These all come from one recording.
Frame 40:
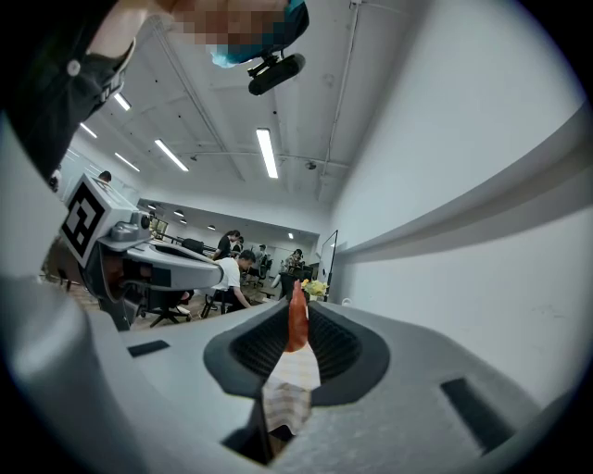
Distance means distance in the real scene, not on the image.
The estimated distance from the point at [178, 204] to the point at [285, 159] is four hundred eighteen centimetres.
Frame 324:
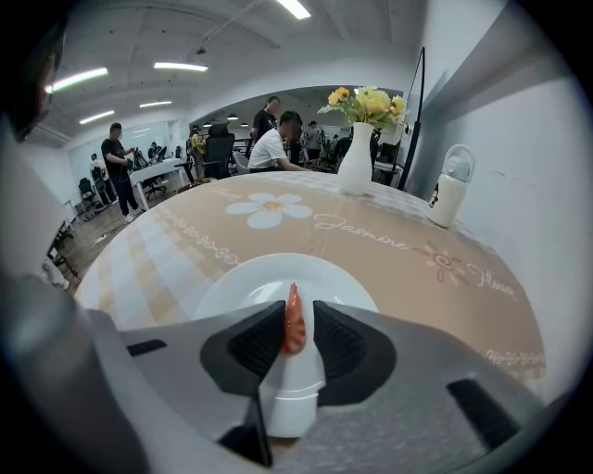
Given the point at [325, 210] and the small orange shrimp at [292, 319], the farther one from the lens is the point at [325, 210].
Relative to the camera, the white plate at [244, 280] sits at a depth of thirteen centimetres.
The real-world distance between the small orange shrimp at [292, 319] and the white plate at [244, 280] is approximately six centimetres.
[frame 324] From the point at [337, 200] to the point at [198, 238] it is thirty-two centimetres.
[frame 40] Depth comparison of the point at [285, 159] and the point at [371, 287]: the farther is the point at [285, 159].
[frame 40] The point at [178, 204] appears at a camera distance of four hundred eight centimetres.
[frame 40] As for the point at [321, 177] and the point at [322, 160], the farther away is the point at [321, 177].
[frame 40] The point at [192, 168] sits three hundred ninety-nine centimetres from the camera.
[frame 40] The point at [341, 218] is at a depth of two hundred thirty-six centimetres.
